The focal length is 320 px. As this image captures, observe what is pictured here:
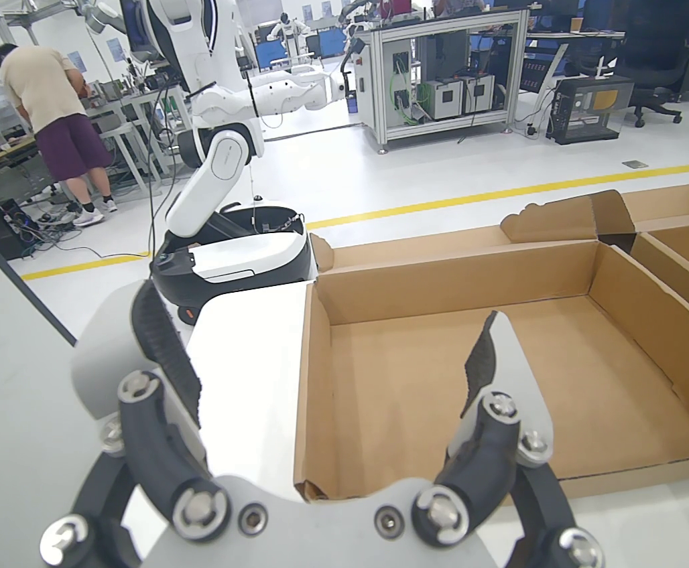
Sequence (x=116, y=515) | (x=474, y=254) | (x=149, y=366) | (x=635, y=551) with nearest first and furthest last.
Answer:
(x=116, y=515), (x=149, y=366), (x=635, y=551), (x=474, y=254)

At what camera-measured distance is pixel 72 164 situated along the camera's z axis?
2.293 meters

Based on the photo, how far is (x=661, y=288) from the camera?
11.17 inches

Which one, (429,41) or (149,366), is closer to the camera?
(149,366)

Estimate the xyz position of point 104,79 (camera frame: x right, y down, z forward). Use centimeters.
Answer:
(-314.4, -270.6, 387.7)

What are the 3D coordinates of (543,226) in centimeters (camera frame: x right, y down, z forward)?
(26.6, -7.7, 44.4)

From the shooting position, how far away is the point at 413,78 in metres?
3.012

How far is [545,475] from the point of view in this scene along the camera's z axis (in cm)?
7.9

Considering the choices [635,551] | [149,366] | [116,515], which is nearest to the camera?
[116,515]

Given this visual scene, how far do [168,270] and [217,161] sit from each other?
47.6 cm

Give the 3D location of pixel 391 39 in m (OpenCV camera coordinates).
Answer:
(0.367, -1.891, 2.507)

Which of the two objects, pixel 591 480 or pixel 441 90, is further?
pixel 441 90

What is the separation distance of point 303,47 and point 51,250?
4274mm

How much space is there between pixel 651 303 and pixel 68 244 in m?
3.338

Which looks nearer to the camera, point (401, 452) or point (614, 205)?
point (401, 452)

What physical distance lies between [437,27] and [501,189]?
1.468 m

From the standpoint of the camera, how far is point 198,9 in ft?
2.751

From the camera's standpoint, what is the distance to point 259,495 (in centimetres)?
6.0

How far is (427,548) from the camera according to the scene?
0.052 metres

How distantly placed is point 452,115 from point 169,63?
2.621 metres

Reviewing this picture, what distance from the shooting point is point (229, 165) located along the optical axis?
3.957 feet

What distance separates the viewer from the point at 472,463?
0.071 m

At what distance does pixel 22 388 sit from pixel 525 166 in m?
2.808
